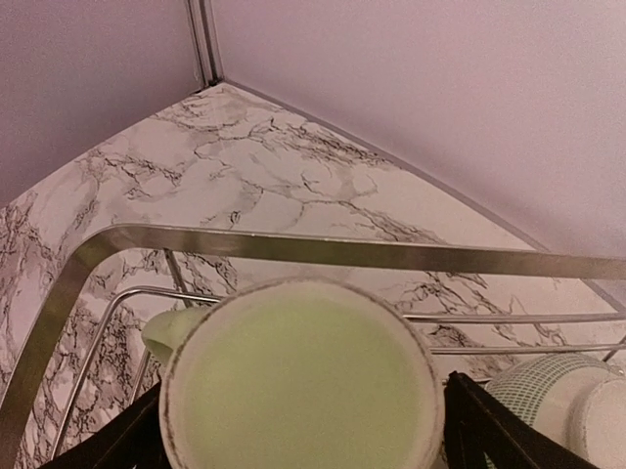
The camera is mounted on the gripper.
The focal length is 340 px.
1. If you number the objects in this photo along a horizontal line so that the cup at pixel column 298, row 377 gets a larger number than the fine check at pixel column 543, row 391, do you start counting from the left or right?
right
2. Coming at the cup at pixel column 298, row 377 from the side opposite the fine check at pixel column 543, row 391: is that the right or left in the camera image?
left
